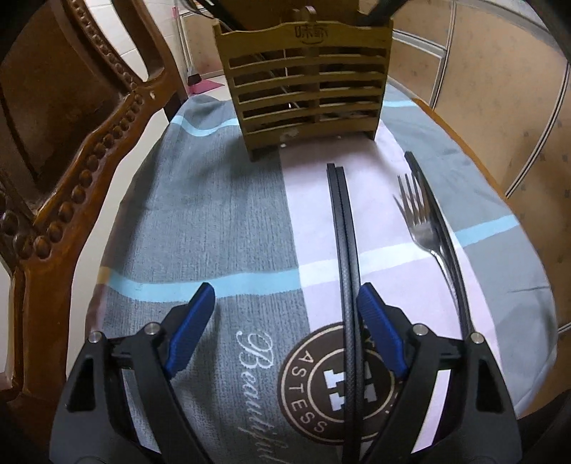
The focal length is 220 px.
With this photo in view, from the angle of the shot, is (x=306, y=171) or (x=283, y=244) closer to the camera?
(x=283, y=244)

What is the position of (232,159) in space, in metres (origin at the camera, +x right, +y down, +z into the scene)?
(-0.054, -0.069, 0.213)

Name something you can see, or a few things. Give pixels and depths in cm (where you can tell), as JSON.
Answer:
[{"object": "carved wooden chair", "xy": [71, 143]}, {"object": "slatted wooden utensil holder", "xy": [307, 93], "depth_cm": 16.0}, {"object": "single black chopstick", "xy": [446, 243], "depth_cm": 13.5}, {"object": "steel fork", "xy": [425, 228], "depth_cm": 14.6}]

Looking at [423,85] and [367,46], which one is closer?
[367,46]

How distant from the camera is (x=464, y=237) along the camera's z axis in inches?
5.32

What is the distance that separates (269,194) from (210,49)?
6.980 feet

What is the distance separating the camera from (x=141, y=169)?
0.192 metres

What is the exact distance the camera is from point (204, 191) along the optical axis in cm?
19.2

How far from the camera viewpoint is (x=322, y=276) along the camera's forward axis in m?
0.138

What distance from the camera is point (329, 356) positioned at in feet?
0.359

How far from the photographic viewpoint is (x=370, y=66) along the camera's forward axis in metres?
0.143

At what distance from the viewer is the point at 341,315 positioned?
122 mm

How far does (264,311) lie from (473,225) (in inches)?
7.27

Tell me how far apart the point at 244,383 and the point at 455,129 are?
31.59 inches

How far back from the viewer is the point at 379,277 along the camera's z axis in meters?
0.132

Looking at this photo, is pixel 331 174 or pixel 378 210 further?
pixel 331 174

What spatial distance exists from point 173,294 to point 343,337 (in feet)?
0.386

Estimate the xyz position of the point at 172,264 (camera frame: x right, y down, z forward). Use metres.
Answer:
(-0.087, 0.029, 0.151)
